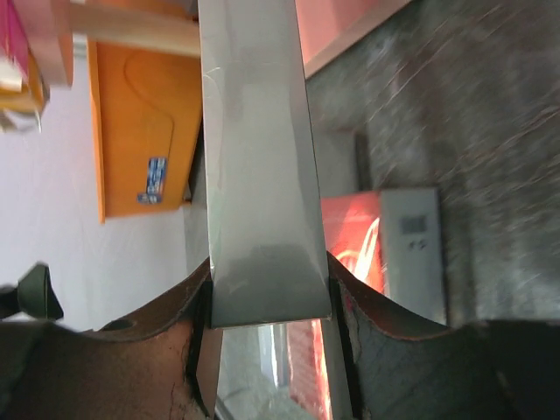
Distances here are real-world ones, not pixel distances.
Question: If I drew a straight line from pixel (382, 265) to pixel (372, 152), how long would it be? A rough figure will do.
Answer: approximately 9cm

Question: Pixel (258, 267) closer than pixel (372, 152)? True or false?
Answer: true

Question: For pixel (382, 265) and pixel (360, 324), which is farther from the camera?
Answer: pixel (382, 265)

